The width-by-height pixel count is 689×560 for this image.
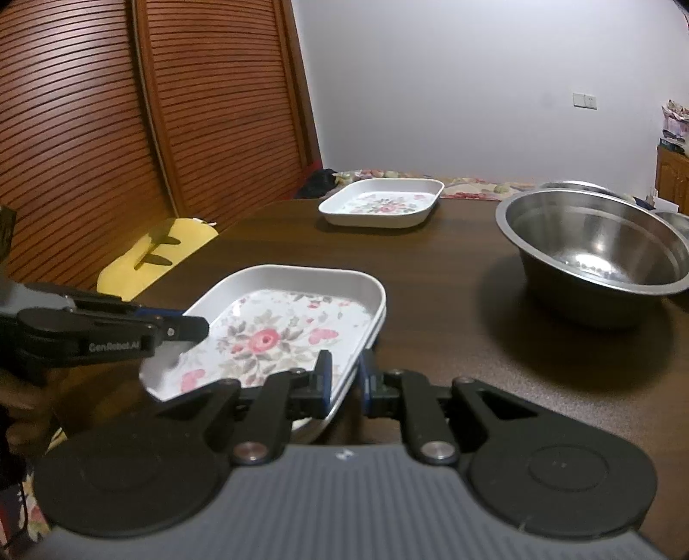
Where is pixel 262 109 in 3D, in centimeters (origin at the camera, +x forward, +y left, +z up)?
(108.3, 33.2, 68.1)

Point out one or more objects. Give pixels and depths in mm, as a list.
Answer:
- matching floral plate [383, 202]: 443 mm

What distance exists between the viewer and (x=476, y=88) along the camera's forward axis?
1.629m

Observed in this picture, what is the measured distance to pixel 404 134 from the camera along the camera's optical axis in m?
2.013

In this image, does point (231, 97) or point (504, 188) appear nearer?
point (231, 97)

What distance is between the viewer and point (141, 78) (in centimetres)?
61.4

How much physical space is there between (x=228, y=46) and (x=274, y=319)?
114.3 centimetres

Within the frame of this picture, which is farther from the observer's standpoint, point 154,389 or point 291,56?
point 291,56

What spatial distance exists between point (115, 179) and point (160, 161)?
0.148 metres

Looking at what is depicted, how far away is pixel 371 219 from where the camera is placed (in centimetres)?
37.0

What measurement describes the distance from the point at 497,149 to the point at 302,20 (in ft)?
5.614

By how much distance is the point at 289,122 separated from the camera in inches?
49.12

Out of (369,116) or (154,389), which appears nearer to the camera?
(154,389)

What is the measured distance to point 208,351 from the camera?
0.192m

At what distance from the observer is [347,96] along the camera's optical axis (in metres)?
2.019

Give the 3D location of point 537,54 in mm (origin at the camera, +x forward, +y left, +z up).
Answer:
(1315, -1164, 1405)

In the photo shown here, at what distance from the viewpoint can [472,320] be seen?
0.215 m

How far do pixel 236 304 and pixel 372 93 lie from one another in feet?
7.153
